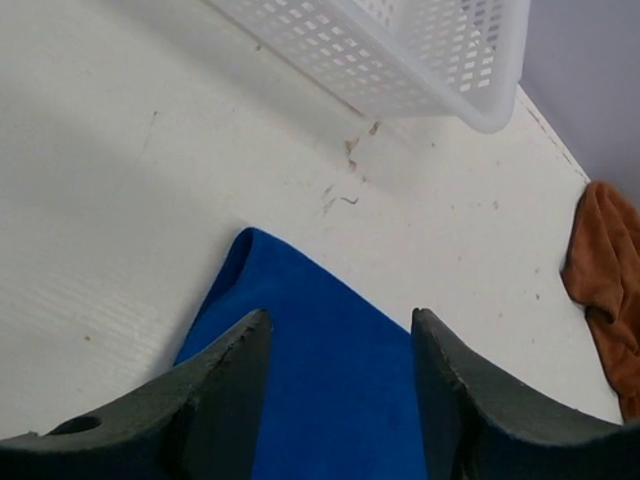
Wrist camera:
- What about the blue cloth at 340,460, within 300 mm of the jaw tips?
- yes
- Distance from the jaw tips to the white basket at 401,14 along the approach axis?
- approximately 0.340 m
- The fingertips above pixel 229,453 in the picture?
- yes
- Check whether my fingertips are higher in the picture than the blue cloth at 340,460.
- yes
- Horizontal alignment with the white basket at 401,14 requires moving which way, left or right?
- right
